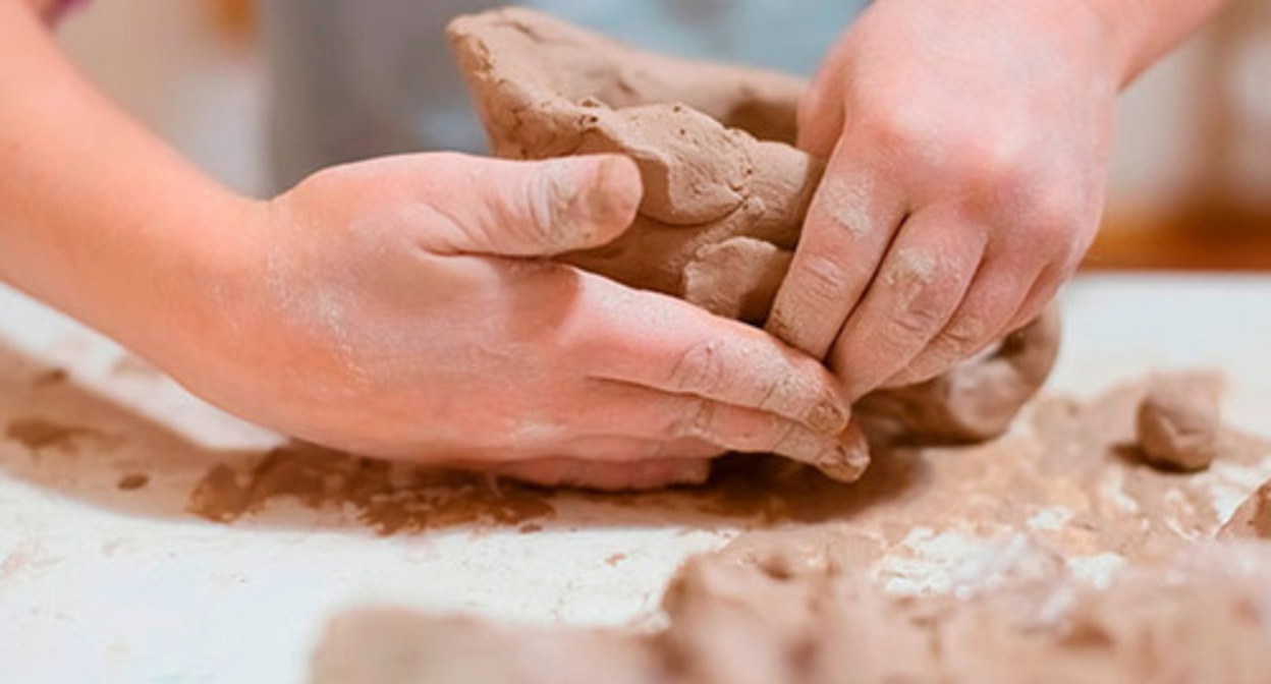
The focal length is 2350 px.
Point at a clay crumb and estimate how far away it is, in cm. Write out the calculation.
Pixel: (1179, 423)
Edge pixels: (1176, 469), (1183, 376)
Size in the image = sqrt((1183 - 1176)^2 + (469 - 376)^2) = 93 px
Real size: about 2.3 cm
Depth = focal length * real size / size in the image = 2350 * 2.3 / 93 = 58.1 cm
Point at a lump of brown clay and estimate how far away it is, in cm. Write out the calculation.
Pixel: (708, 192)
Edge pixels: (459, 19), (1008, 421)
Size in the image = sqrt((1008 - 459)^2 + (421 - 19)^2) = 680 px
Real size: about 15.0 cm
Depth = focal length * real size / size in the image = 2350 * 15.0 / 680 = 51.8 cm
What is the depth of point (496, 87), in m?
0.516
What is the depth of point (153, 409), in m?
0.592
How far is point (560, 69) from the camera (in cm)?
55.0
